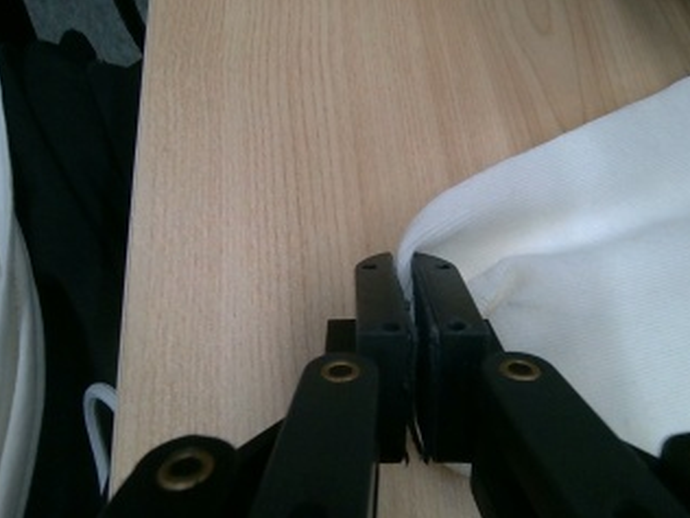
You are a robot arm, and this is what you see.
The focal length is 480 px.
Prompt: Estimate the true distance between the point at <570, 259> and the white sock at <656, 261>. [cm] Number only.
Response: 2.0

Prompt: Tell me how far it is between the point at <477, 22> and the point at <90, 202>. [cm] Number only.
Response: 14.2

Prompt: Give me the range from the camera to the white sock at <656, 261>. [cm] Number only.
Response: 10.8

